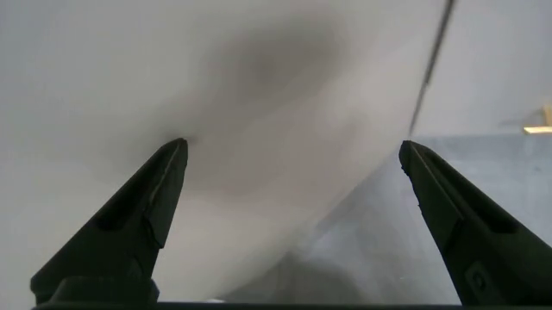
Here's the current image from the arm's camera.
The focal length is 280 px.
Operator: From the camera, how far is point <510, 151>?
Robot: 20 in
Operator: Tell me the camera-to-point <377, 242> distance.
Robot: 22 in
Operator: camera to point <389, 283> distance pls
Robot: 21 in
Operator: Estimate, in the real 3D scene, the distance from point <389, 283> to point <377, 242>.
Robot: 3 in
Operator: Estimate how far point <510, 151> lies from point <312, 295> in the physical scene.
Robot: 18 in
